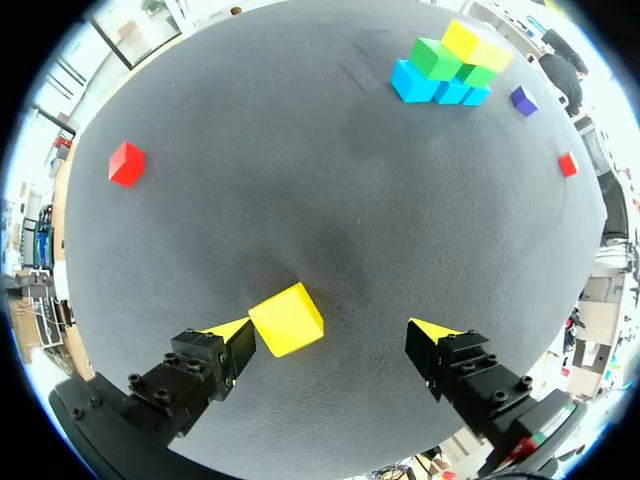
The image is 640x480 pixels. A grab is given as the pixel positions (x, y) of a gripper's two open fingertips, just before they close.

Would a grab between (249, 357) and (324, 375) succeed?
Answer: No

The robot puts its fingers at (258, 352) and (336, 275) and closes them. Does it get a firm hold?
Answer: Yes

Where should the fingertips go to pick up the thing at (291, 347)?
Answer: [[281, 266], [302, 355]]

